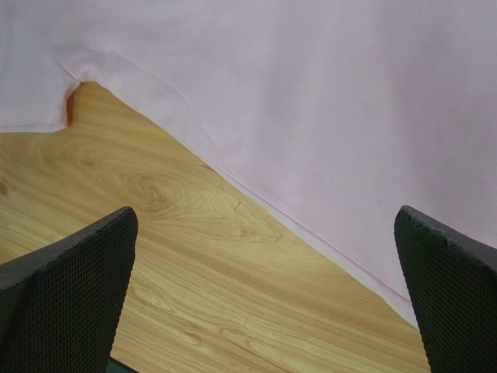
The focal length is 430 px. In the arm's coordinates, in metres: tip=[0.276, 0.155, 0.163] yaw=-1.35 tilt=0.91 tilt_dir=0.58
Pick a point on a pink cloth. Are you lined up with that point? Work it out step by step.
Pink cloth: pixel (386, 65)
Where the gripper would land if lowered vertically: (363, 175)
Offset right in the picture ≈ 0.015 m
Offset up in the picture ≈ 0.070 m
Picture right, in the arm's axes = (cos(yaw), sin(yaw)) = (cos(-1.35), sin(-1.35)) = (0.219, -0.976)
Picture up, in the arm's axes = (-sin(yaw), cos(yaw)) = (0.976, 0.219)
Move = offset right * picture right + offset up * picture up = 0.015 * (0.219, -0.976) + 0.070 * (0.976, 0.219) = (0.072, 0.001) m
New position = tip + move = (0.276, 0.155) + (0.072, 0.001) = (0.348, 0.156) m
Distance to move = sqrt(0.072^2 + 0.001^2) = 0.072 m
Lined up (within 0.02 m)? 0.072 >= 0.02, so no
